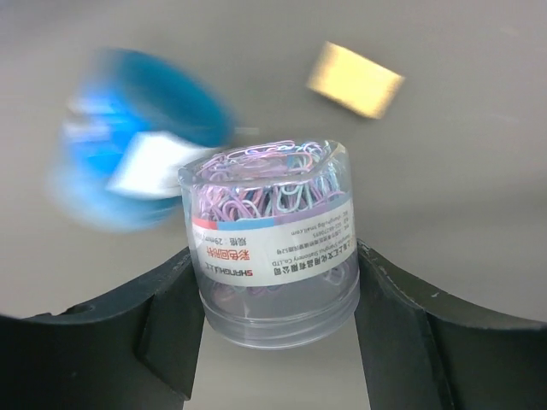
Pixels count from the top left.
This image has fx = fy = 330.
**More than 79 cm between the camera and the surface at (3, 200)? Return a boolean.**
False

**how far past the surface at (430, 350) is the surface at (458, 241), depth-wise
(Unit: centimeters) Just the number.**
11.4

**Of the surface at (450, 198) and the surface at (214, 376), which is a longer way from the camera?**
surface at (214, 376)

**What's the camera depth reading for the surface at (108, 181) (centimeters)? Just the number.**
16.5

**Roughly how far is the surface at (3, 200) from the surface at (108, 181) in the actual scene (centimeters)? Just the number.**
23.6

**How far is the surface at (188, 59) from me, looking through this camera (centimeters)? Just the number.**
20.1

